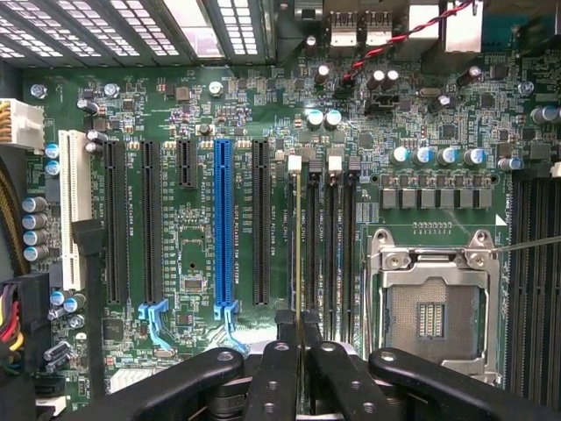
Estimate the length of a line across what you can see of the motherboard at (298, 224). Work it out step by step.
Actual size ≈ 26.5 cm
Endpoints: (45, 238), (510, 213)
Size in the image = √((510 - 45)² + (238 - 213)²) = 466 px
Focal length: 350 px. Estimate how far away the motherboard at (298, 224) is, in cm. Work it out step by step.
Depth = focal length · actual size / size in the image = 350 · 26.5 / 466 = 19.9 cm
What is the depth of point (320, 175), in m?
0.189
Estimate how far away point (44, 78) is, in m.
0.194
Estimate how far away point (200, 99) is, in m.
0.193
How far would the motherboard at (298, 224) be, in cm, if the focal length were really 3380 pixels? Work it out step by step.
Depth = focal length · actual size / size in the image = 3380 · 26.5 / 466 = 192.2 cm
